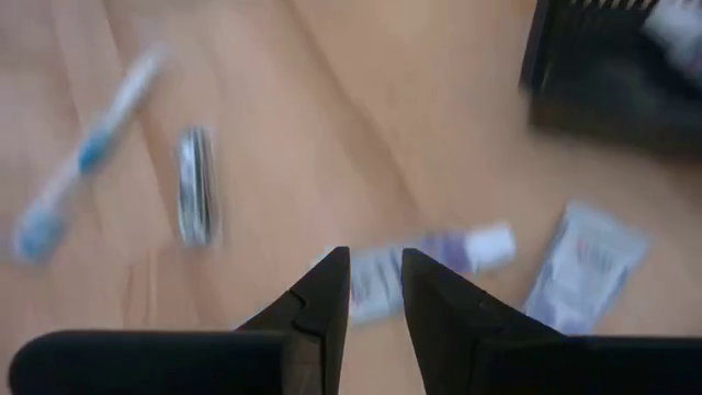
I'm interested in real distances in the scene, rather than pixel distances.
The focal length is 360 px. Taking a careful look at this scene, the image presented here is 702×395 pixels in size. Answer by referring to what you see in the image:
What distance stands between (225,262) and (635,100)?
0.240 meters

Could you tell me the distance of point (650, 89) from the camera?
0.185 meters

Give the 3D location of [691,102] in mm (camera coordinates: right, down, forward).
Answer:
(174, -49, 179)

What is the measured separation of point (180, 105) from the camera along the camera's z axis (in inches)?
9.78

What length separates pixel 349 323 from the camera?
0.603ft

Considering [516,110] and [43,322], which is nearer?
[516,110]

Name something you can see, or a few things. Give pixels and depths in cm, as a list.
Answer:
- tube (380,283): 17.8 cm

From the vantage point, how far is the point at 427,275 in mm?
83

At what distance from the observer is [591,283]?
0.157 m

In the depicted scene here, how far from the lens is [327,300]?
7.1 cm

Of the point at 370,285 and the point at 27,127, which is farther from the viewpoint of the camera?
the point at 27,127

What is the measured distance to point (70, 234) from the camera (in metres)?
0.237

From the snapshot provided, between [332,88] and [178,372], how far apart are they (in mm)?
211

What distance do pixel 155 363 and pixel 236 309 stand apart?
176 mm

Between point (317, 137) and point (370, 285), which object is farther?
point (317, 137)

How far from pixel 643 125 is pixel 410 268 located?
135mm

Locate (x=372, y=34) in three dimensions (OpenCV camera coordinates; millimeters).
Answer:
(16, -107, 232)

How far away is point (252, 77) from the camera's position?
0.796ft
